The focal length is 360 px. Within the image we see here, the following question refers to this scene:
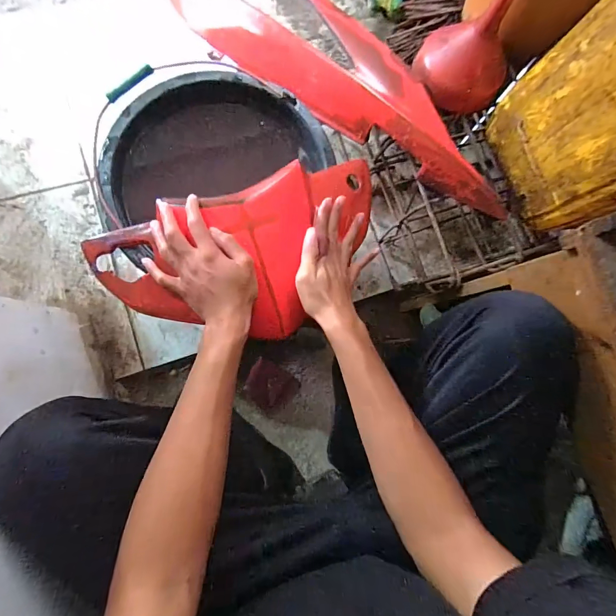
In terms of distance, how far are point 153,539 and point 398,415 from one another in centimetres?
25.7

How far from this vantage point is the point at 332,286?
0.443 m

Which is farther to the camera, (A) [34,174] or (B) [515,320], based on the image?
(A) [34,174]

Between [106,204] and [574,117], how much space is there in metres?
0.591

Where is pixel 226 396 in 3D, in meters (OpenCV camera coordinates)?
(-0.089, 0.095, 0.382)

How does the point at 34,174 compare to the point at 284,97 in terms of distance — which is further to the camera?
the point at 34,174

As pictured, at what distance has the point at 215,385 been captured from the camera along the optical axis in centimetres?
37.4

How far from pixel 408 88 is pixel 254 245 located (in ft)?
1.114

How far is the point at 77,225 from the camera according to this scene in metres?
0.666

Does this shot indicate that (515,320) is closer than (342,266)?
Yes

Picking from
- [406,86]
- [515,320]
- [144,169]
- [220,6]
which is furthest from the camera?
[220,6]

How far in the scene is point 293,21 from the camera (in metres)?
0.789

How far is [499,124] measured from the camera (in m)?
0.552

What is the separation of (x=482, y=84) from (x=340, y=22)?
0.238 meters

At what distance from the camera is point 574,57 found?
41.9 centimetres

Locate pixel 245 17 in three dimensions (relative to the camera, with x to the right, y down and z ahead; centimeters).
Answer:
(-11.6, -53.3, 62.9)

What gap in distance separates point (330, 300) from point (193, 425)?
20.8 cm

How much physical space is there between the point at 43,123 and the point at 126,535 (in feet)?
2.571

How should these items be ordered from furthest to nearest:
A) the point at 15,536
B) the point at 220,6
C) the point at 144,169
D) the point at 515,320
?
the point at 220,6 > the point at 144,169 > the point at 515,320 > the point at 15,536

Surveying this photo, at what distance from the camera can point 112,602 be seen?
28.2 centimetres

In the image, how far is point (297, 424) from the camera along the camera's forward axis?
2.456ft

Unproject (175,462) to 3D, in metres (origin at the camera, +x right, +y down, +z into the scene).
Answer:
(-0.128, 0.148, 0.339)

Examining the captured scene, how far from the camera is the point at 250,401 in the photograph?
729 mm
